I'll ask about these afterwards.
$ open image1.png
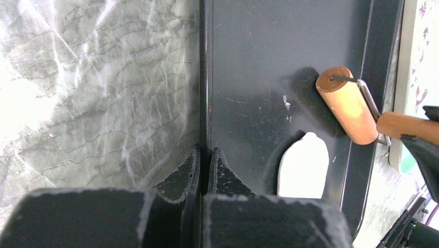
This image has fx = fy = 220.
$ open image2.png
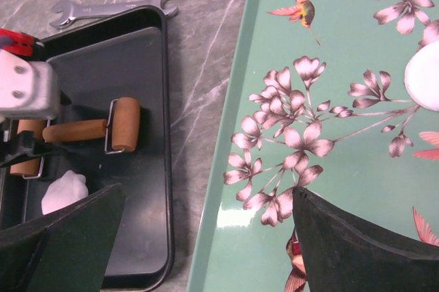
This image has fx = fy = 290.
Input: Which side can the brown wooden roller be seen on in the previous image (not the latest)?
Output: right
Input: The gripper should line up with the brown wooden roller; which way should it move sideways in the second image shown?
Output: left
